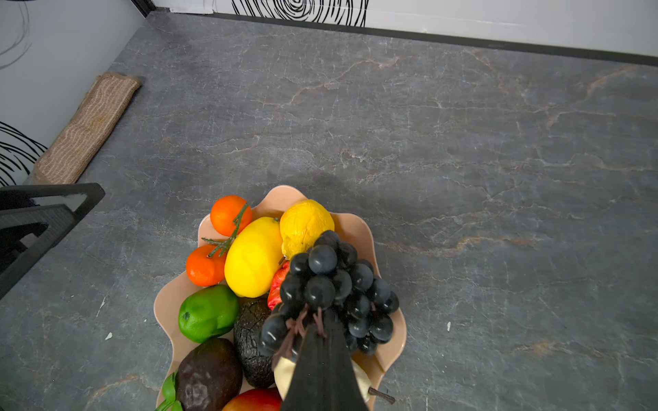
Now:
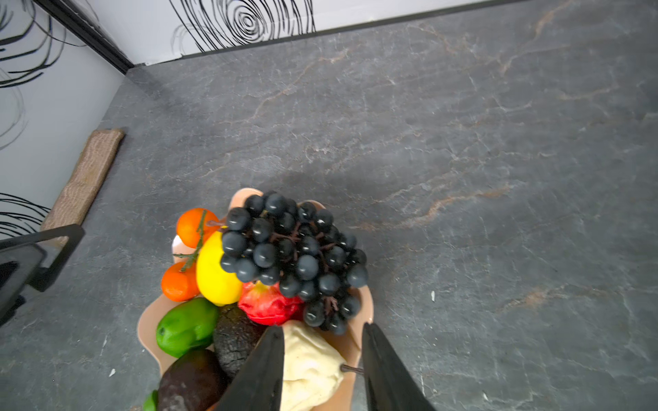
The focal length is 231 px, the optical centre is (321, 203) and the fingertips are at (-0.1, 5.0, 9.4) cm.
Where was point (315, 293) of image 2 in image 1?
[353, 313]
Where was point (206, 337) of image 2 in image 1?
[226, 326]
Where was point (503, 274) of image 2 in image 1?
[517, 320]
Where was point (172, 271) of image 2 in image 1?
[199, 254]
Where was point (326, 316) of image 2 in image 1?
[360, 337]
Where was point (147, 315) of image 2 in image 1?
[165, 293]
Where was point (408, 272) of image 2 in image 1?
[428, 299]
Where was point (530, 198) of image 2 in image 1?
[553, 254]
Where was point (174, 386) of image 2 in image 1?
[198, 374]
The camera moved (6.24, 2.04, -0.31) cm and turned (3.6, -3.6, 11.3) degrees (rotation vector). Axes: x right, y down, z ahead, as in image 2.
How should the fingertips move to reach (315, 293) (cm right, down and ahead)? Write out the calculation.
Same point in image 1: (353, 313)
Lens distortion: small
With the camera's turn undone = (353, 313) rotated by (-3.6, 3.6, -11.3) degrees = (393, 323)
Parallax in x = 393 − 315 = 78 px
Pixels from centre = 393 − 321 = 72 px
Depth = (focal length × move right − pixels from centre × move ahead) / parallax = (231 × 6.24 − 72 × (-0.31)) / 78 = (1441.44 − (-22.32)) / 78 = 1463.76 / 78 = 18.8 cm
Right of the camera ≈ -0.5 cm
Down from the camera ≈ 6.8 cm
Offset = (right, down, depth) − fingertips = (-0.5, 6.8, 18.8) − (-0.1, 5.0, 9.4) = (-0.4, 1.8, 9.4) cm
Is that point where the fingertips would close? no
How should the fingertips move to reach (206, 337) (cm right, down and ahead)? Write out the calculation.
Same point in image 1: (226, 326)
Lens distortion: small
With the camera's turn undone = (226, 326) rotated by (-3.6, 3.6, -11.3) degrees = (267, 358)
Parallax in x = 267 − 206 = 61 px
Pixels from centre = 267 − 321 = -54 px
Depth = (focal length × move right − pixels from centre × move ahead) / parallax = (231 × 6.24 − (-54) × (-0.31)) / 61 = (1441.44 − 16.74) / 61 = 1424.7 / 61 = 23.4 cm
Right of the camera ≈ -11.6 cm
Down from the camera ≈ 12.7 cm
Offset = (right, down, depth) − fingertips = (-11.6, 12.7, 23.4) − (-0.1, 5.0, 9.4) = (-11.5, 7.7, 14.0) cm
Is that point where the fingertips would close? no
